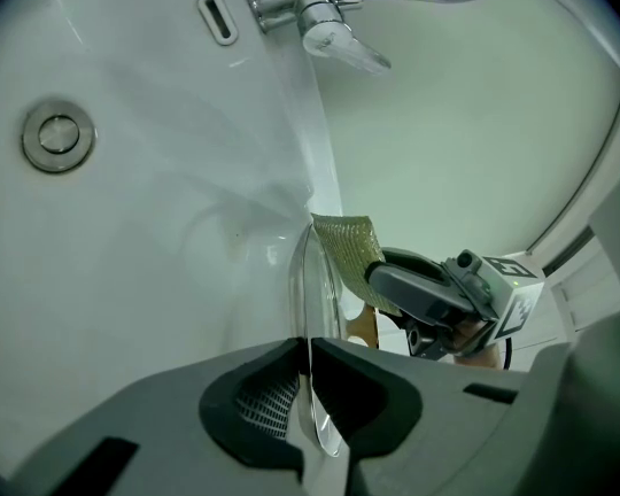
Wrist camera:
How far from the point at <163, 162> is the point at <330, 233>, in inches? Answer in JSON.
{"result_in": 7.5}
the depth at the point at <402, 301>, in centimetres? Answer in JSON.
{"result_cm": 13.6}
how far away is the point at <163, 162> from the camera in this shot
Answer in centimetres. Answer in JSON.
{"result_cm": 13.8}
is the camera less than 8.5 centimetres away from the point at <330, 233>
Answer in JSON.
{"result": false}
